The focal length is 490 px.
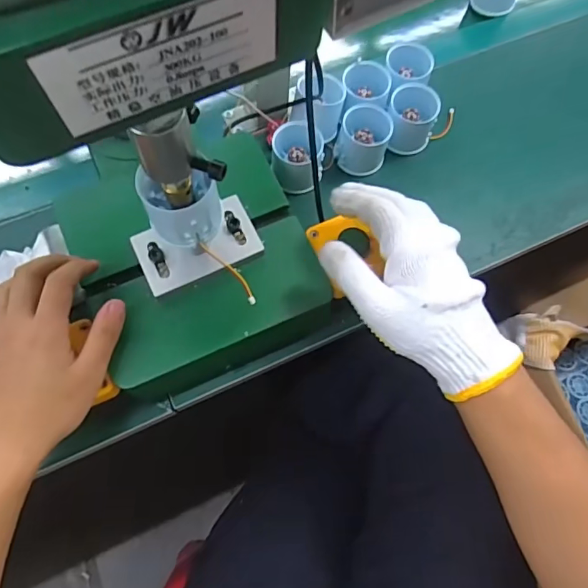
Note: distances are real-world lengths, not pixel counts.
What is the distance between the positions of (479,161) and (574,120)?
0.440ft

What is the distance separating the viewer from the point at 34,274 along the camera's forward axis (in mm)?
374

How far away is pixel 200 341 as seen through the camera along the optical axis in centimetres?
40.1

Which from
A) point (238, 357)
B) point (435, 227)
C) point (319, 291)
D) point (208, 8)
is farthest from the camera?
point (238, 357)

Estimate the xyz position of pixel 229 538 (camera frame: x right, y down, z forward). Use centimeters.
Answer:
(-7.4, 28.1, 56.2)

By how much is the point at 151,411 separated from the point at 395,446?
0.221 m

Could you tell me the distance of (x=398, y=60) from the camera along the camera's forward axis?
1.788 ft

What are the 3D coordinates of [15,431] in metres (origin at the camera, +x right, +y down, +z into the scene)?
(-0.191, 0.094, 0.335)

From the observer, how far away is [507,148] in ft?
1.868

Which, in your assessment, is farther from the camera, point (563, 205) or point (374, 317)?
point (563, 205)

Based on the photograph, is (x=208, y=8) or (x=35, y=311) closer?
(x=208, y=8)

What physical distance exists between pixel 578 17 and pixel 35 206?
2.235 feet

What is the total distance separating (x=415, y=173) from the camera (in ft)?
1.786

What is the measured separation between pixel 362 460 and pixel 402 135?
34.0 cm

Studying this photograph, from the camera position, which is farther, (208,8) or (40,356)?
(40,356)

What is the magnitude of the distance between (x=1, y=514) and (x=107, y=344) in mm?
129

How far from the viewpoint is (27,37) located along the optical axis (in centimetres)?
13.2

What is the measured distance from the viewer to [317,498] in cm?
53.8

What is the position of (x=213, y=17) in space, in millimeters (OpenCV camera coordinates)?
(-25, -85, 151)

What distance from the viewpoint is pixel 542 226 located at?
0.520 m

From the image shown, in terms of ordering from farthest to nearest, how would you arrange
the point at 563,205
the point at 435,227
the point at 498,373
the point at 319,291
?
the point at 563,205
the point at 319,291
the point at 435,227
the point at 498,373

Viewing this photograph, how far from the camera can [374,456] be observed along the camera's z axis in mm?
455

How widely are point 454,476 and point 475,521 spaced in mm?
37
